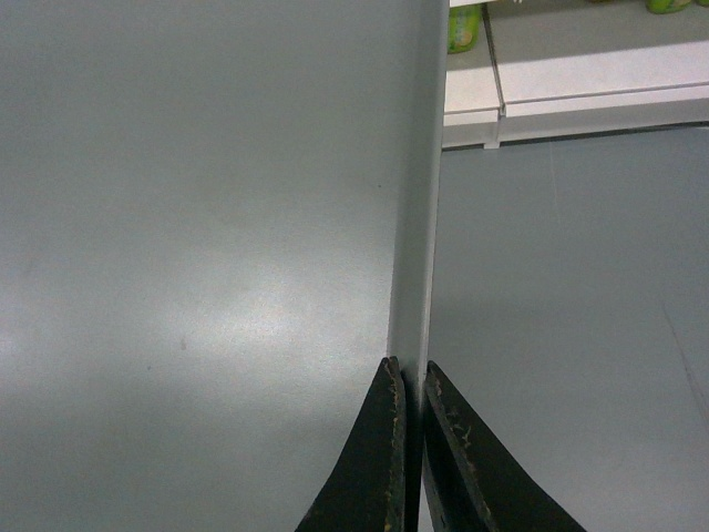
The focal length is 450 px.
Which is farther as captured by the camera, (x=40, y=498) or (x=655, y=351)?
(x=655, y=351)

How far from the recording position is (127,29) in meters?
0.14

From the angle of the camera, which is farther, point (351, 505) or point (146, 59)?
point (146, 59)

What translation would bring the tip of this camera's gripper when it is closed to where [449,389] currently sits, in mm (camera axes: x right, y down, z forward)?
(7, -1, -18)

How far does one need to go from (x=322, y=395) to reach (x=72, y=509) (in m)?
0.07

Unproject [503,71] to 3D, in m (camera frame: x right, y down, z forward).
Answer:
(0.337, -0.486, 1.055)

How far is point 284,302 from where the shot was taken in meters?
0.11

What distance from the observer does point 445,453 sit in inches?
2.82

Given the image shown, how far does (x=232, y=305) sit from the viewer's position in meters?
0.11

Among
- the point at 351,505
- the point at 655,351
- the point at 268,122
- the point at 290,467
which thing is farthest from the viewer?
the point at 655,351

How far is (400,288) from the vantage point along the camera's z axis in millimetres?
109

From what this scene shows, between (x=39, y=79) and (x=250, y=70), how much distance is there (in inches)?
2.86

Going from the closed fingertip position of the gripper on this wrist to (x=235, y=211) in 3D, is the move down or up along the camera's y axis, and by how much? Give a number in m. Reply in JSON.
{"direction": "up", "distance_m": 0.040}

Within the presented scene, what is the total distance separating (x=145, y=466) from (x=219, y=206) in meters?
0.07

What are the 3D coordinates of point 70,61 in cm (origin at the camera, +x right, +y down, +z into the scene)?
(-9.5, -7.0, 14.4)

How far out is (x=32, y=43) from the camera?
0.15 m

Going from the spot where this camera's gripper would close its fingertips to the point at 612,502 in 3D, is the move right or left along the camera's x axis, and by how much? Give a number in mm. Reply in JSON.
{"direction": "right", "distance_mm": 441}

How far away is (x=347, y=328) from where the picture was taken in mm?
108

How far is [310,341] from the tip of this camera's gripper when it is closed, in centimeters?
2.4

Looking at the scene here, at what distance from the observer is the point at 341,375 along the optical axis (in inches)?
4.16

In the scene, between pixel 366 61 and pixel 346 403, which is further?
pixel 366 61

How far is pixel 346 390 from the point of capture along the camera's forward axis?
0.343 feet

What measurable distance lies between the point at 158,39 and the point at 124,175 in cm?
4.8

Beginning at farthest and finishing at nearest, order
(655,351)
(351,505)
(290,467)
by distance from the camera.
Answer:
(655,351) > (290,467) > (351,505)

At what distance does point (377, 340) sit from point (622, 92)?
1.14m

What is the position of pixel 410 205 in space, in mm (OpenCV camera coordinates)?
(12, -18, 115)
